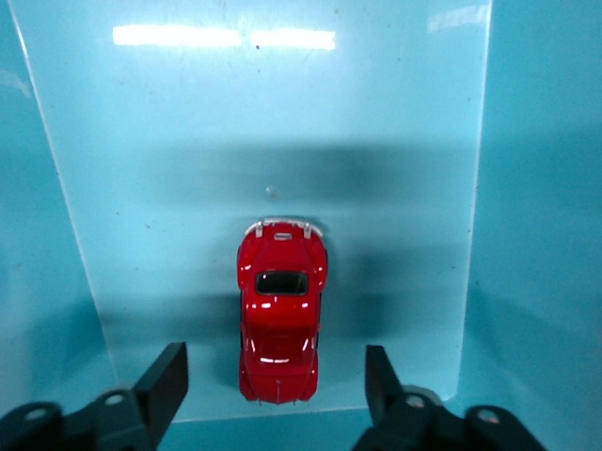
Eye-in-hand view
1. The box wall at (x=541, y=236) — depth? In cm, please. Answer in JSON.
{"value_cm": 15.3}
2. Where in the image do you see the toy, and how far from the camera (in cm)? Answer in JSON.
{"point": [280, 311], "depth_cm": 16.9}
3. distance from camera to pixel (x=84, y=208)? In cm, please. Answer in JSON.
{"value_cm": 19.2}
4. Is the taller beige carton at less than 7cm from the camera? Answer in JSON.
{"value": null}
